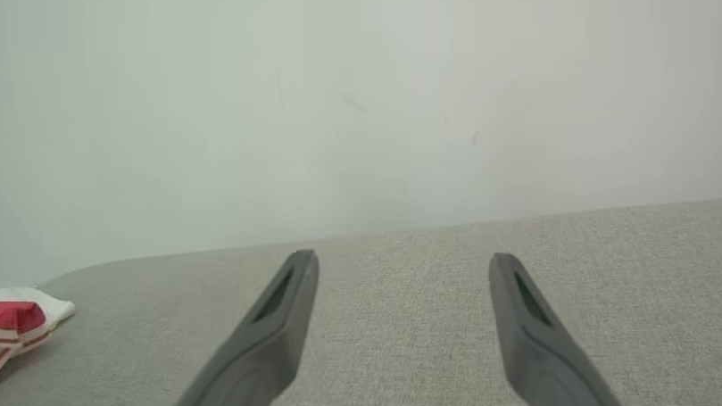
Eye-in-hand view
am i right that point column 12, row 205 is further from camera than point column 239, row 93
Yes
Point column 325, row 386 from point column 239, row 93, distance? (in mm)
544 millimeters
How far away does point column 387, row 403 sit from the point where this was shot? (in mm)
232 millimeters
If I'm looking through this camera, how far away is point column 526, row 153? (in mm)
594 millimeters
Camera-to-point column 448, row 40 range? (in mm)
576 millimeters
distance from camera to point column 623, row 361? (in mm)
201 millimeters
